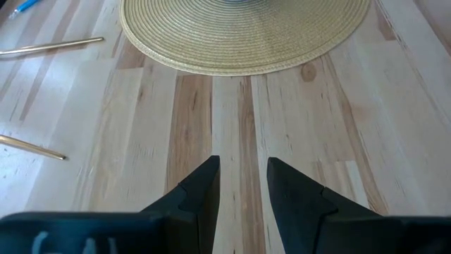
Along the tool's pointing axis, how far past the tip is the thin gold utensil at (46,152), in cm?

12.1 cm

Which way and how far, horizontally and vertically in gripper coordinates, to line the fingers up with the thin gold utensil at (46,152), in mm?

left: 204 mm / down: 50 mm

